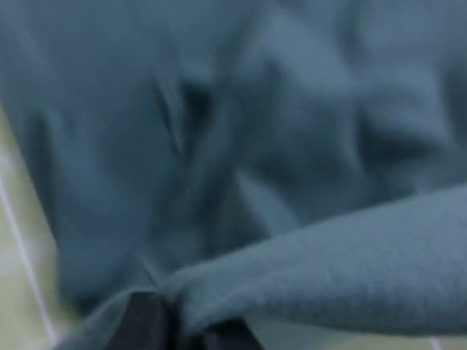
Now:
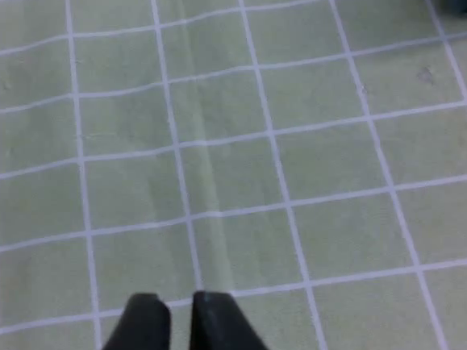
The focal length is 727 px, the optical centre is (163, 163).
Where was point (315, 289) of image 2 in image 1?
out of view
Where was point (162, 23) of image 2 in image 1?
out of view
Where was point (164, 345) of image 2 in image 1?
on the gripper
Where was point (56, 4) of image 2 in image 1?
out of view
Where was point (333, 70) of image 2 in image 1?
hidden
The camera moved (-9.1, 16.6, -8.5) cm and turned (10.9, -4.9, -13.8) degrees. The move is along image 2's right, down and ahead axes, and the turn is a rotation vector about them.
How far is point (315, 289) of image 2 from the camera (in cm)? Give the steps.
In image 1: out of view, so can't triangulate
Estimated depth ≈ 31.5 cm
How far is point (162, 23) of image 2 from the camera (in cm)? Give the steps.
In image 1: out of view, so can't triangulate
Estimated depth ≈ 39.4 cm
